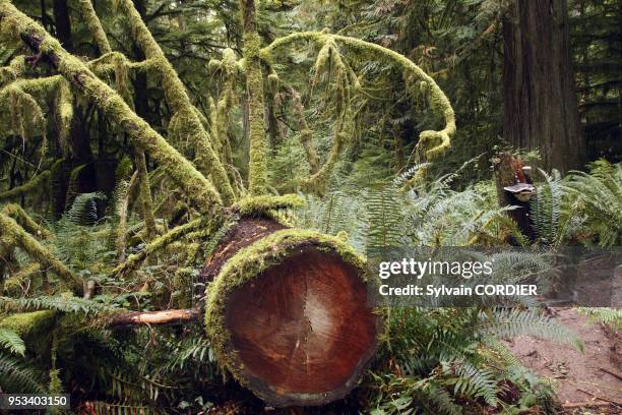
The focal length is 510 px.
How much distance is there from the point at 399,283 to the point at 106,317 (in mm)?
1776

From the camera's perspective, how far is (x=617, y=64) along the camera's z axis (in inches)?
309

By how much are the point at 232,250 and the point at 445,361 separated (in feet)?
4.74

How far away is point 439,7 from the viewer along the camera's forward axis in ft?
30.3

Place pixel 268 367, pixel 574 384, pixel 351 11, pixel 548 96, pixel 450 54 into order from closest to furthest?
pixel 268 367 < pixel 574 384 < pixel 548 96 < pixel 450 54 < pixel 351 11

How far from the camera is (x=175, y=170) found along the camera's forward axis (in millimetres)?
3734

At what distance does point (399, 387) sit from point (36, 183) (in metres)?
5.39

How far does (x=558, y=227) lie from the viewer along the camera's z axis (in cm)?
416

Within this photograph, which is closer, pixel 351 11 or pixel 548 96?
pixel 548 96

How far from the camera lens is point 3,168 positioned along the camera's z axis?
7.80 meters

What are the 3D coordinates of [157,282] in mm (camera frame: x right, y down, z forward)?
(-1112, 539, 3664)

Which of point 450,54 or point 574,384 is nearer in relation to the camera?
point 574,384

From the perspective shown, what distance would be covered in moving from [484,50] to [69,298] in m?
7.78

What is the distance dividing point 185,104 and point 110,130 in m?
4.61

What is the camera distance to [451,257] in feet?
11.0

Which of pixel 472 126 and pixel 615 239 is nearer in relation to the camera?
pixel 615 239

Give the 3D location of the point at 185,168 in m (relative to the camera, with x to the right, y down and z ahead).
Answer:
(-0.93, -0.29, 3.74)

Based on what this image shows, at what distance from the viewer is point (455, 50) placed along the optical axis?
25.7 feet

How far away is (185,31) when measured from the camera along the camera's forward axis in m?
8.52

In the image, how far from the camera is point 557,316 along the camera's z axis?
4.00 m

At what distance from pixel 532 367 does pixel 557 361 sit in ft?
0.76

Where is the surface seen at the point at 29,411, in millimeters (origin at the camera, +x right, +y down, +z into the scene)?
(-1597, 1158, 2883)

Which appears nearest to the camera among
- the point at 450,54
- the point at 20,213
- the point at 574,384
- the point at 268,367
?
the point at 268,367
